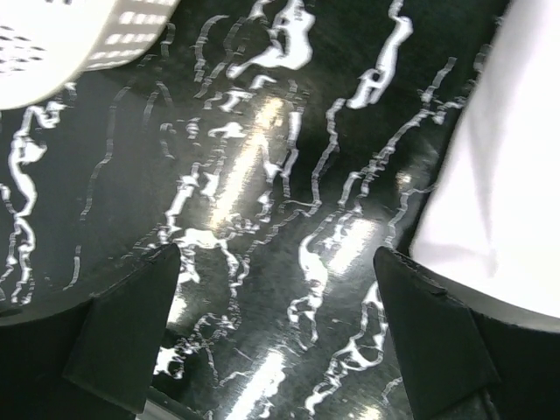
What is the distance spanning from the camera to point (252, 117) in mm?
208

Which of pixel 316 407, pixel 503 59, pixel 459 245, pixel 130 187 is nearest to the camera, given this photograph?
pixel 503 59

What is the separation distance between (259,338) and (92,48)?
209mm

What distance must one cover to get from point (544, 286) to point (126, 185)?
0.279m

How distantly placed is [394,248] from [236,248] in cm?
10.4

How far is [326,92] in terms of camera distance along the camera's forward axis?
19.7cm

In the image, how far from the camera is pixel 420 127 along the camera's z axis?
0.634 ft

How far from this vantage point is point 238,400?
0.908 feet

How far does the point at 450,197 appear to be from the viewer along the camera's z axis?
20.1cm

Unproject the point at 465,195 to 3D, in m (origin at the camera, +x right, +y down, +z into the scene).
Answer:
(0.109, -0.010, 0.199)

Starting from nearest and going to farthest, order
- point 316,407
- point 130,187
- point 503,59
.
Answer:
point 503,59, point 130,187, point 316,407

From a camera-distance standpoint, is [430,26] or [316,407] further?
[316,407]

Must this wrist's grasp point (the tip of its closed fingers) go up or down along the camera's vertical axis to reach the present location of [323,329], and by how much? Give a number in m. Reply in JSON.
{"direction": "down", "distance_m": 0.064}

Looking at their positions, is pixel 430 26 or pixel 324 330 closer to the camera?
pixel 430 26

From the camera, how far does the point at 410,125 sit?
194mm

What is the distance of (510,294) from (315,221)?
0.130m

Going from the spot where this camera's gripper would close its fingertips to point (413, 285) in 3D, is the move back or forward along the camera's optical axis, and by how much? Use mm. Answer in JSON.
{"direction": "back", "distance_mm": 40}

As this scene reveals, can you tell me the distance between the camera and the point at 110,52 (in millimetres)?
165

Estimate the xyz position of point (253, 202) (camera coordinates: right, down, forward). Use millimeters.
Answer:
(-18, -7, 224)

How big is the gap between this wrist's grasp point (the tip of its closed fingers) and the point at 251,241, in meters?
0.086

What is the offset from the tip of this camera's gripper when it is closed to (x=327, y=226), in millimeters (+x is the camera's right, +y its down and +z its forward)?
(32, -11, 71)

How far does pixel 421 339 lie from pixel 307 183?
0.128m

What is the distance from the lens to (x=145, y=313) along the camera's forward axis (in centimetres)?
11.3

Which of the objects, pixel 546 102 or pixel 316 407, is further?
pixel 316 407

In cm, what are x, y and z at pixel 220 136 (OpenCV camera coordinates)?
(-3.9, -4.9, 21.5)

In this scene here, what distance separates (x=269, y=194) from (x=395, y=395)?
17.4 cm

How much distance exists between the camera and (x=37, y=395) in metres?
0.068
